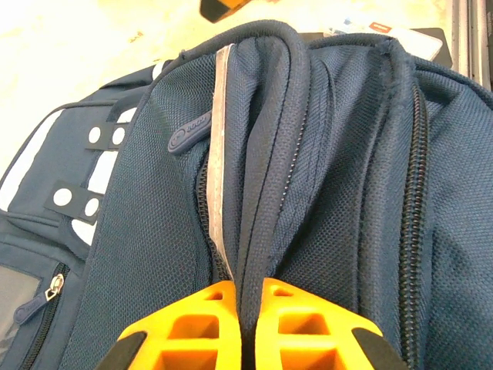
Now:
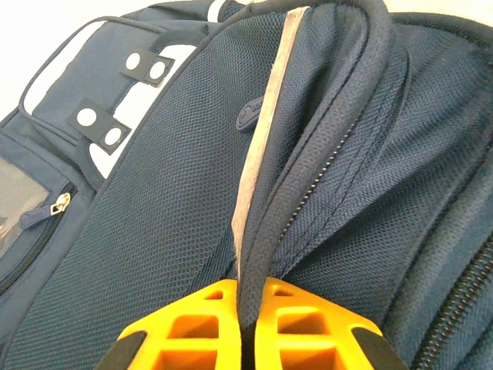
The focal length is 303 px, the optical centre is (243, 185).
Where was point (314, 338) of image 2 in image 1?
on the gripper
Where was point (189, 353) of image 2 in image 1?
on the gripper
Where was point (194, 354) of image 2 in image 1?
on the gripper
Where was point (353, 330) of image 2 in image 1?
on the gripper
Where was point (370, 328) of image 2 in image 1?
on the gripper
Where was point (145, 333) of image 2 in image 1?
on the gripper
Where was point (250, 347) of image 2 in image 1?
on the gripper
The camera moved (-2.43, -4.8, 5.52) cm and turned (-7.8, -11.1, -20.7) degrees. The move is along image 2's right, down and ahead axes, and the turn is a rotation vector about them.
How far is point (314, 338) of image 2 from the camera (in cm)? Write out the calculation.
Match in image 1: it moves with the camera, so can't triangulate
Depth ~ 6.0 cm
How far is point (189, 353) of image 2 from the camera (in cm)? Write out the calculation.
Match in image 1: it moves with the camera, so can't triangulate
Depth ~ 5.9 cm
